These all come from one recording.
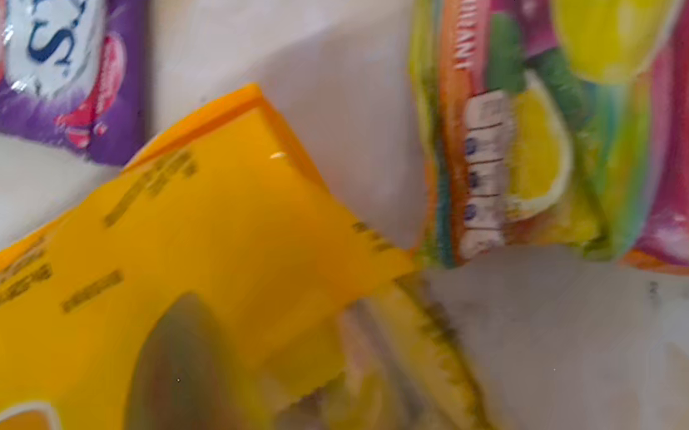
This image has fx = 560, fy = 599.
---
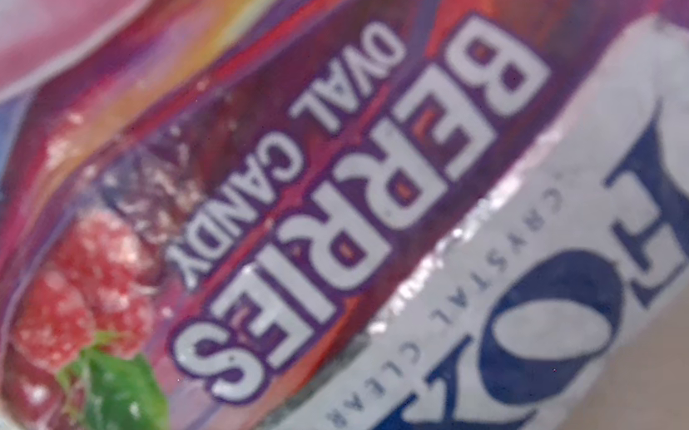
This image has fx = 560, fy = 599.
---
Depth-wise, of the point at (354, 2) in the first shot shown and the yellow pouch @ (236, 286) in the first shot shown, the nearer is the yellow pouch @ (236, 286) in the first shot shown.
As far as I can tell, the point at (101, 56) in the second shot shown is 6 centimetres from the camera.
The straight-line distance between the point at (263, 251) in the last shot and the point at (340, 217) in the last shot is 1 centimetre.
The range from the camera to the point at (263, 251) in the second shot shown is 6 centimetres.
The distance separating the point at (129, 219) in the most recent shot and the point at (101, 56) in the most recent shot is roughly 2 centimetres.
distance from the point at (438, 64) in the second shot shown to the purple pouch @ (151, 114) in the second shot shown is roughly 3 centimetres
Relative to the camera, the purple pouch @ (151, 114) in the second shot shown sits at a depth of 6 centimetres.
